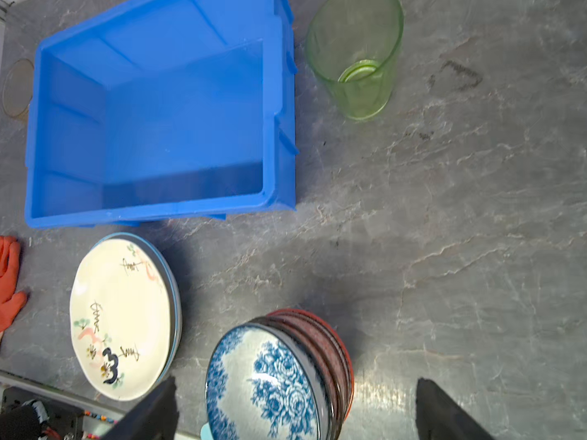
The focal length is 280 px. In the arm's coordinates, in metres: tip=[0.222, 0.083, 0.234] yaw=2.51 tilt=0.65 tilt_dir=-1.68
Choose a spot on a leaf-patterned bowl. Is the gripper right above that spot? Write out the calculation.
Leaf-patterned bowl: at (267, 429)
Where the gripper would land: (365, 303)
Error right in the image ≈ -0.077 m
Error up in the image ≈ -0.093 m
Image right, in the arm's axes = (cos(yaw), sin(yaw)) = (cos(2.51), sin(2.51)) = (-0.807, 0.590)
Image up, in the arm's axes = (-sin(yaw), cos(yaw)) = (-0.590, -0.807)
Move = error right * image right + error up * image up = -0.077 * (-0.807, 0.590) + (-0.093) * (-0.590, -0.807) = (0.117, 0.030) m
Target = tip + move = (0.222, 0.083) + (0.117, 0.030) = (0.339, 0.113) m
Length of the move = sqrt(0.117^2 + 0.030^2) = 0.121 m
Lined up (within 0.02 m)? 0.121 >= 0.02, so no
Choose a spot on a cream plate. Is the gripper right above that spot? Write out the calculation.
Cream plate: at (121, 330)
Where the gripper would land: (365, 303)
Error right in the image ≈ -0.330 m
Error up in the image ≈ -0.045 m
Image right, in the arm's axes = (cos(yaw), sin(yaw)) = (cos(2.51), sin(2.51)) = (-0.807, 0.590)
Image up, in the arm's axes = (-sin(yaw), cos(yaw)) = (-0.590, -0.807)
Move = error right * image right + error up * image up = -0.330 * (-0.807, 0.590) + (-0.045) * (-0.590, -0.807) = (0.293, -0.158) m
Target = tip + move = (0.222, 0.083) + (0.293, -0.158) = (0.515, -0.075) m
Length of the move = sqrt(0.293^2 + (-0.158)^2) = 0.333 m
Lined up (within 0.02 m)? 0.333 >= 0.02, so no
